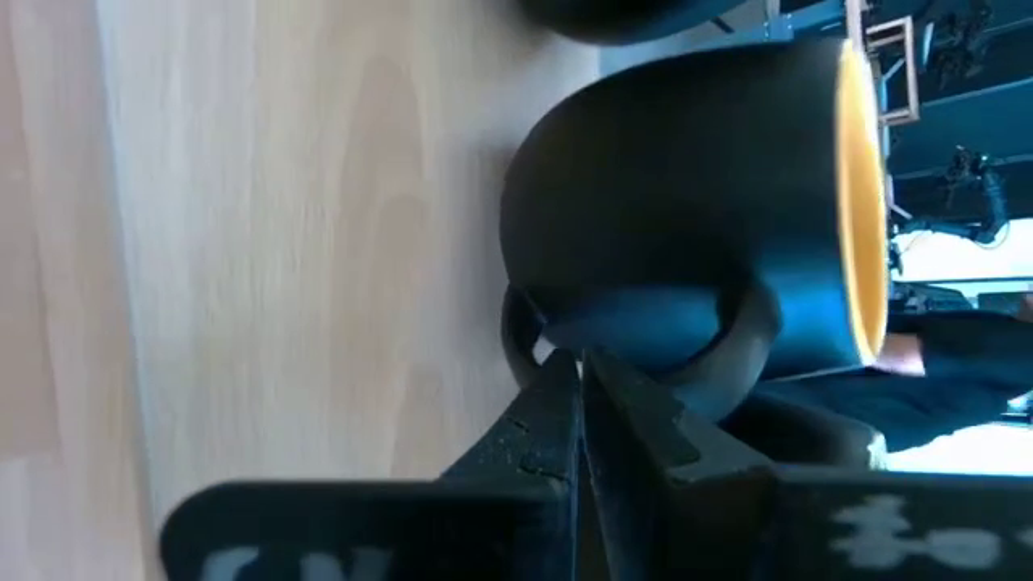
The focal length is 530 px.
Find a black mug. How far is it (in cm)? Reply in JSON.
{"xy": [694, 207], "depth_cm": 12.6}
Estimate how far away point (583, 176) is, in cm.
14.5
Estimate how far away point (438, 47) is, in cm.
17.5
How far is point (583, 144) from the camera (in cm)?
14.8
